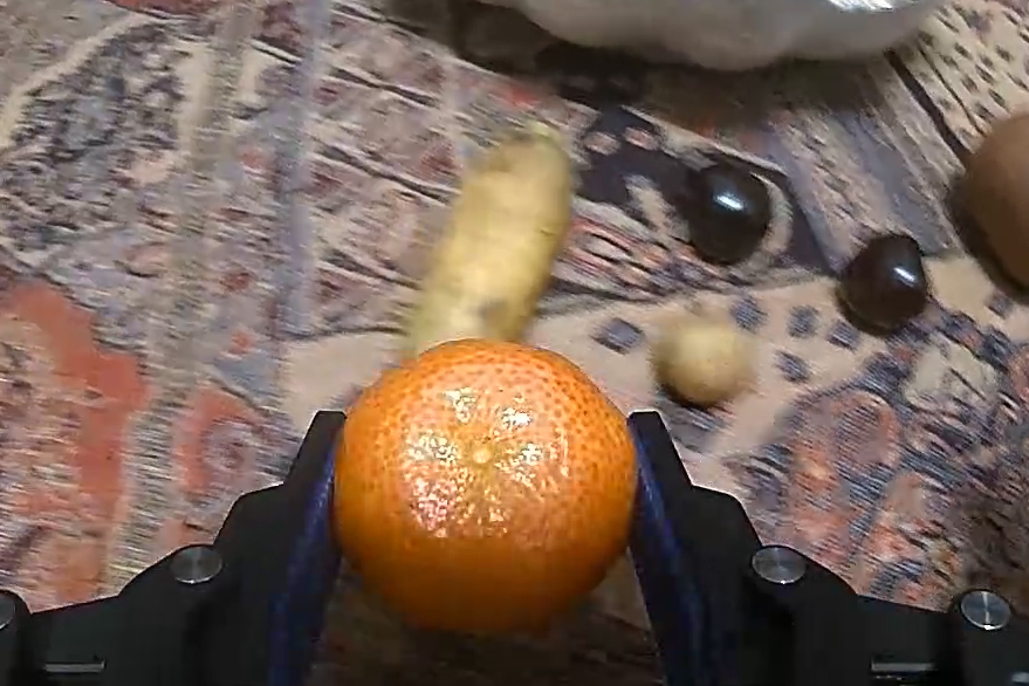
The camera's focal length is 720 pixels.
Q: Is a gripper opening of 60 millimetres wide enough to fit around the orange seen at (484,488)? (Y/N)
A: Y.
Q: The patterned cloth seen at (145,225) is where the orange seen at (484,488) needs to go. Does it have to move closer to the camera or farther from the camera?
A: Farther.
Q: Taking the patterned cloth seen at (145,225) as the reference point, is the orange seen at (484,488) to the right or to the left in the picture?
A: Right.
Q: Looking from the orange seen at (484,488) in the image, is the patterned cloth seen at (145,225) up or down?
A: Up.
